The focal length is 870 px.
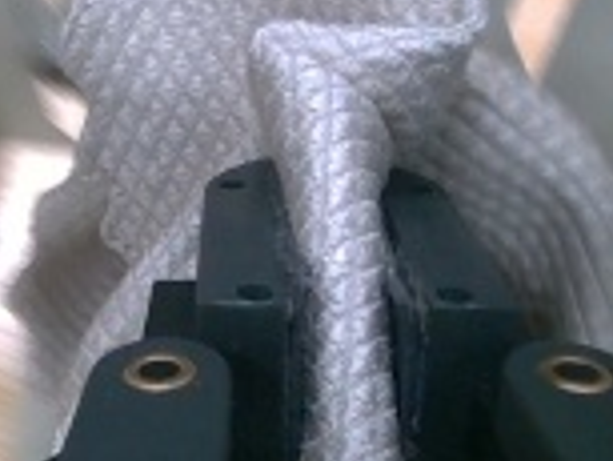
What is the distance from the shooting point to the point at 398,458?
0.081m

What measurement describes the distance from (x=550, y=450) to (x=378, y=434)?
23 mm

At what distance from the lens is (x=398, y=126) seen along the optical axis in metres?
0.106

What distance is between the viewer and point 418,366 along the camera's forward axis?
7.6 cm

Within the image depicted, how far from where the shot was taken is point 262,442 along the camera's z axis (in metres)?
0.075

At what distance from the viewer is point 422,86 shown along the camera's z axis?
106mm

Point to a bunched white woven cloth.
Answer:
(342, 90)

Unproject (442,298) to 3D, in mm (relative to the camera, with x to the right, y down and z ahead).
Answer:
(12, 6, 77)

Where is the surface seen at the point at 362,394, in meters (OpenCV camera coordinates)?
(0.005, 0.015, 0.083)

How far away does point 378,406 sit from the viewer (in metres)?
0.083

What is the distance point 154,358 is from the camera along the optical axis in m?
0.069

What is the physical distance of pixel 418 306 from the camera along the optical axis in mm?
77
